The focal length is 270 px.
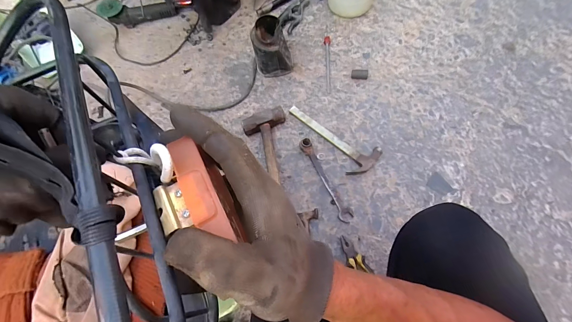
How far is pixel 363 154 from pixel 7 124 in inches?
31.00

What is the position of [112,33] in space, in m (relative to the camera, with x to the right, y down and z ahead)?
(-0.754, -0.551, 1.187)

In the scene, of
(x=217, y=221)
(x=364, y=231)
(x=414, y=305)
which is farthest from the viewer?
(x=364, y=231)

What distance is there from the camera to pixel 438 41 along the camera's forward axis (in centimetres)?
102.1

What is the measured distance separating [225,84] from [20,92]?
0.919 m

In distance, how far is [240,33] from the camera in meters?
1.117

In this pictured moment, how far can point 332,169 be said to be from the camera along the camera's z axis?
32.99 inches

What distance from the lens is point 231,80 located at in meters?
1.016

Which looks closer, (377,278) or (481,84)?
(377,278)

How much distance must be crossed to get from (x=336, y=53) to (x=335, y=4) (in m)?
0.228

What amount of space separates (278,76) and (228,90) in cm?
18.9

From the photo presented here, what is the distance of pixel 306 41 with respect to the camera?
1061 mm

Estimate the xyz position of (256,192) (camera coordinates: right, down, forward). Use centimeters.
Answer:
(-2.0, 2.1, 18.2)

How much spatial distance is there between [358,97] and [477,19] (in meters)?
0.593

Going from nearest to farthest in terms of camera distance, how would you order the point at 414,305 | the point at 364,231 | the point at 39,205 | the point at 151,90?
the point at 39,205 → the point at 414,305 → the point at 364,231 → the point at 151,90

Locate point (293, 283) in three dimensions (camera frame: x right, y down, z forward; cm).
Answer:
(0.5, 7.4, 16.6)

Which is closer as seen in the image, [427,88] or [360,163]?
[360,163]

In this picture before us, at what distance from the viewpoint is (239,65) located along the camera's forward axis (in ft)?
3.417

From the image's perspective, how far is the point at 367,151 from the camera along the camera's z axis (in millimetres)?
843

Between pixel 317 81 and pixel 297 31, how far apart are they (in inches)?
10.22

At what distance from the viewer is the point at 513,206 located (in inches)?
29.92

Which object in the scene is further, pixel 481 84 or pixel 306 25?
pixel 306 25

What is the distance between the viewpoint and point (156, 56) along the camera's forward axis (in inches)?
43.59
